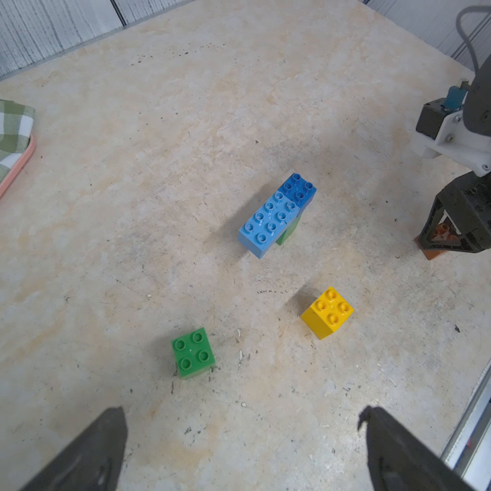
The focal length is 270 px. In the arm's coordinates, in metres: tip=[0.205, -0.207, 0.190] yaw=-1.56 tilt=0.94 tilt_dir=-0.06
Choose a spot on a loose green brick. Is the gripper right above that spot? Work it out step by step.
Loose green brick: pixel (192, 353)
Where the gripper would land: (220, 410)
Offset right in the image: about -0.026 m
Offset up in the image: about 0.041 m
Image right, in the arm's axes = (cos(yaw), sin(yaw)) = (cos(-1.56), sin(-1.56)) = (0.011, -1.000)
Image up, in the arm's axes = (-sin(yaw), cos(yaw)) = (1.000, 0.011)
Move = offset right * image right + offset up * image up = -0.026 * (0.011, -1.000) + 0.041 * (1.000, 0.011) = (0.041, 0.026) m
Target = tip + move = (0.205, -0.207) + (0.041, 0.026) = (0.246, -0.181) m
Length of the move = sqrt(0.041^2 + 0.026^2) = 0.049 m
Lined up (within 0.02 m)? 0.049 >= 0.02, so no
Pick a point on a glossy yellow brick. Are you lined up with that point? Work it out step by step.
Glossy yellow brick: pixel (327, 312)
Where the gripper would land: (220, 410)
Offset right in the image: about 0.100 m
Offset up in the image: about 0.077 m
Image right, in the arm's axes = (cos(yaw), sin(yaw)) = (cos(-1.56), sin(-1.56)) = (0.011, -1.000)
Image up, in the arm's axes = (-sin(yaw), cos(yaw)) = (1.000, 0.011)
Move = offset right * image right + offset up * image up = 0.100 * (0.011, -1.000) + 0.077 * (1.000, 0.011) = (0.078, -0.099) m
Target = tip + move = (0.205, -0.207) + (0.078, -0.099) = (0.283, -0.306) m
Length of the move = sqrt(0.078^2 + (-0.099)^2) = 0.126 m
Lined up (within 0.02 m)? 0.126 >= 0.02, so no
